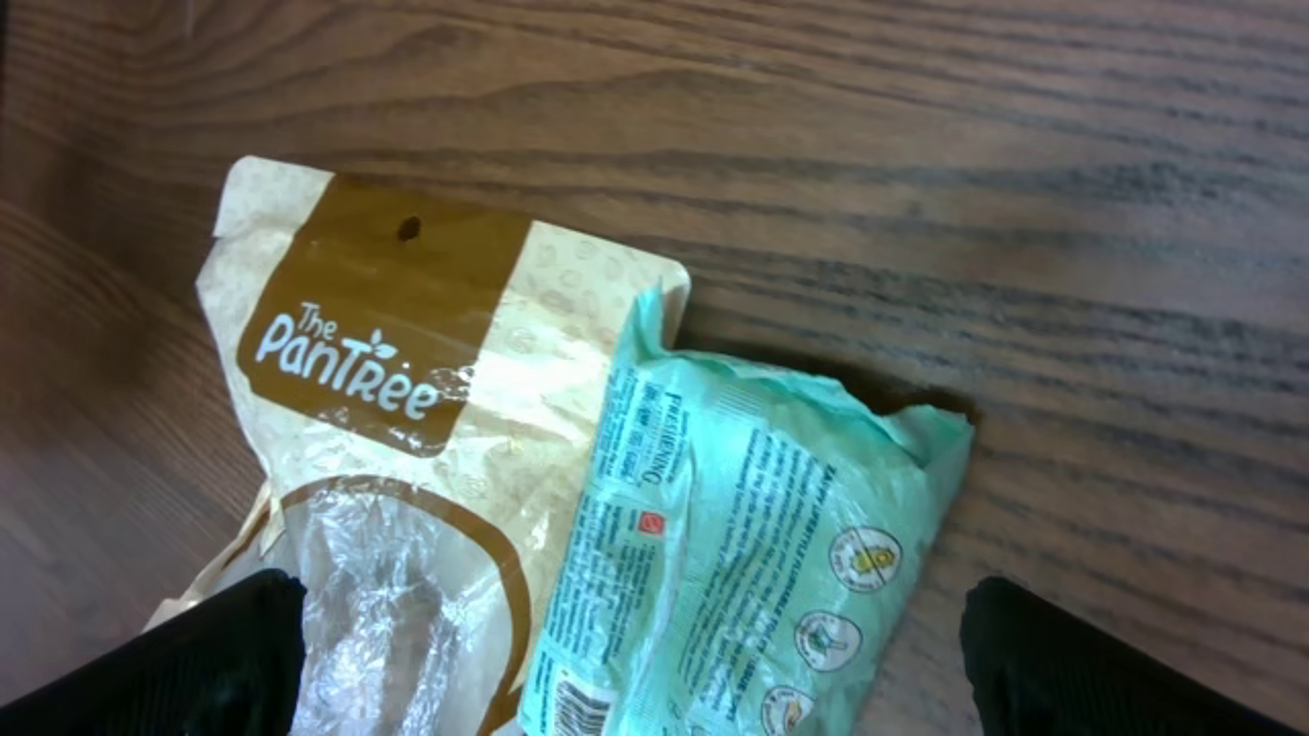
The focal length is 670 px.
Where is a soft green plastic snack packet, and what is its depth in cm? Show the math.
Pixel: (770, 493)
Edge pixels: (577, 509), (899, 617)
Span in the image = sqrt((899 - 577)^2 + (617 - 509)^2) = 340 px
Physical span: about 6.8 cm
Depth = focal length * physical span / span in the image = 670 * 6.8 / 340 = 13.4 cm
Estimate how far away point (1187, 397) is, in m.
0.116
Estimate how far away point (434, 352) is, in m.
0.167
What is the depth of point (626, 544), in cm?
14.3
